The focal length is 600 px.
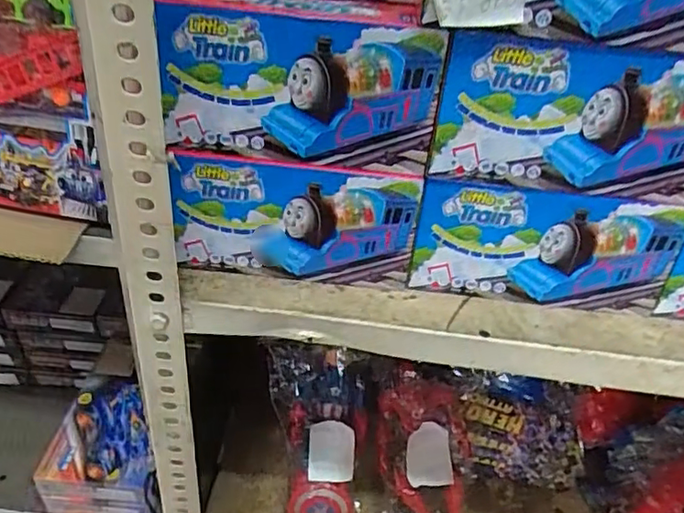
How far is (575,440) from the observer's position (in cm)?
75.0

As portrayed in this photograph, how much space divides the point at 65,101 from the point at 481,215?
345 mm

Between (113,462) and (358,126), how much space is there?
1.802 ft

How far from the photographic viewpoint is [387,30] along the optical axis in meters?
0.36

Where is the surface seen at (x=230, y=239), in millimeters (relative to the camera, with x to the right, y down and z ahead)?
(-83, -12, 445)

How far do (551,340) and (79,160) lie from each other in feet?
1.30

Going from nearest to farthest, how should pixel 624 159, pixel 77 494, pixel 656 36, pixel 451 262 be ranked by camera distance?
pixel 656 36, pixel 624 159, pixel 451 262, pixel 77 494

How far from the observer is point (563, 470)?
758 mm

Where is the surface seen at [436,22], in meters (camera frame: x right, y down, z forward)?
(0.053, -0.131, 0.343)

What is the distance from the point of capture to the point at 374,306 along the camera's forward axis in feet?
1.44

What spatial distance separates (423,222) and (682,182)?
0.547 ft

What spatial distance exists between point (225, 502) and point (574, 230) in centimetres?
58.8

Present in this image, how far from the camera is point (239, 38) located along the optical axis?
1.219 feet

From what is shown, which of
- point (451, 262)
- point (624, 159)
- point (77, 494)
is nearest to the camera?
point (624, 159)

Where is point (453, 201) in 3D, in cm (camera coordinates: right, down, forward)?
(7.6, -3.7, 41.4)

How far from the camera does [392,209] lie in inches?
16.40

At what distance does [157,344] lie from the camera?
0.45m

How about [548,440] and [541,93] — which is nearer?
[541,93]

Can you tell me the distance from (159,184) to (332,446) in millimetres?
456

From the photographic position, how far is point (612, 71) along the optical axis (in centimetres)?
35.8

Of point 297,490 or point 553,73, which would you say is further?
point 297,490

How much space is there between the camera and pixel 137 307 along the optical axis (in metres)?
0.44

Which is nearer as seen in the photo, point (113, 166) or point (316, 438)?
point (113, 166)
